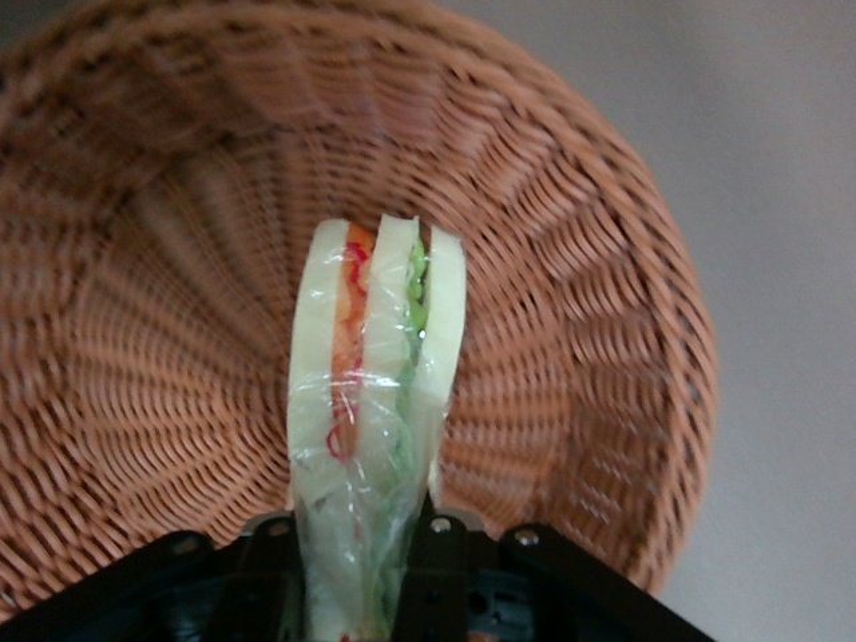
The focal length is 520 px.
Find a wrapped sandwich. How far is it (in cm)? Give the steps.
Pixel: (384, 356)
Edges: (287, 417), (439, 442)
Span in pixels = sqrt((439 - 287)**2 + (442 - 417)**2) = 154 px
Actual span ~ 4.1 cm
Depth = focal length * actual span / span in pixels = 520 * 4.1 / 154 = 13.8 cm
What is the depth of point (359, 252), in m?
0.158
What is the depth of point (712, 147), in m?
0.211
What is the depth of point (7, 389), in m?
0.204
